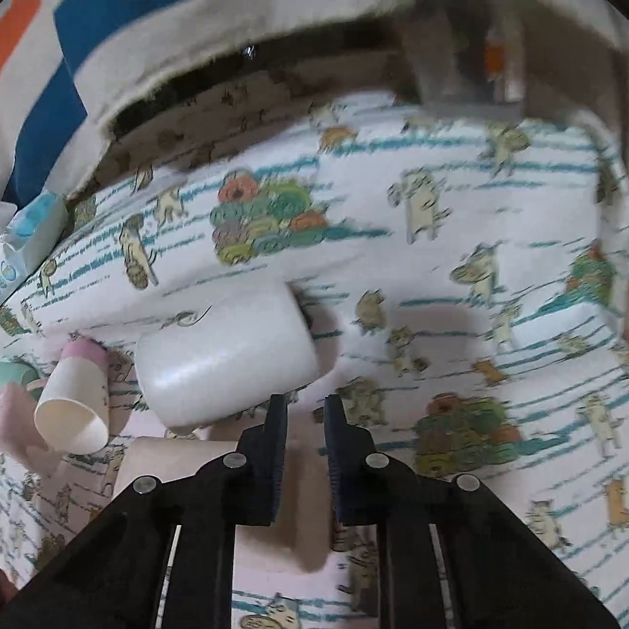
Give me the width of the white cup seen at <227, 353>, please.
6.8 centimetres.

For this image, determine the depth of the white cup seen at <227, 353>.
17.1 centimetres.

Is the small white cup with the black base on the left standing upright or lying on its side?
The small white cup on the left has a pink base rather than a black one, and it is lying on its side.

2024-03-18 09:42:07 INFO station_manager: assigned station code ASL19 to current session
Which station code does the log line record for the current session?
Station code ASL19

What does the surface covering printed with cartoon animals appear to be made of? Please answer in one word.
Fabric

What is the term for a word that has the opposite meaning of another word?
A word that has the opposite meaning of another word is called an antonym.

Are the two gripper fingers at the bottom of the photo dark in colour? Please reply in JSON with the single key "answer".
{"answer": "yes"}

